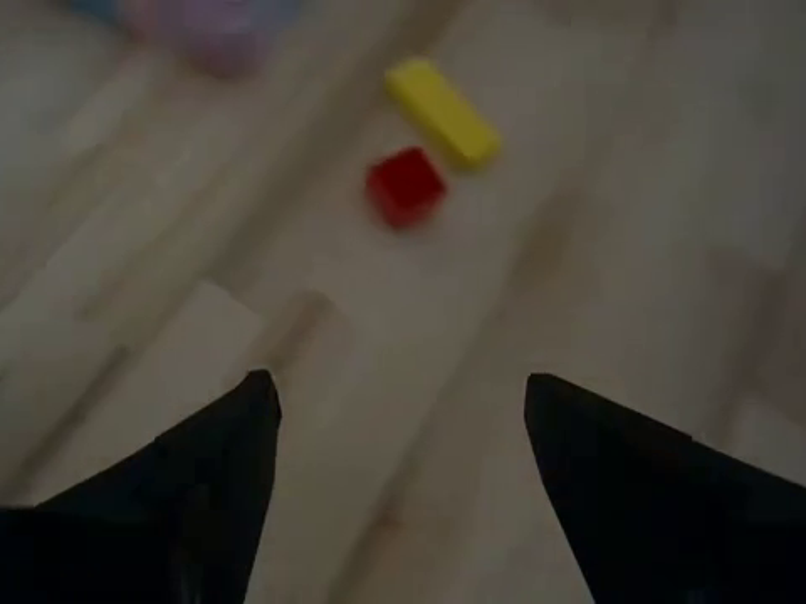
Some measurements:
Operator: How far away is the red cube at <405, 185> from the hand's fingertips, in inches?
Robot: 7.5 inches.
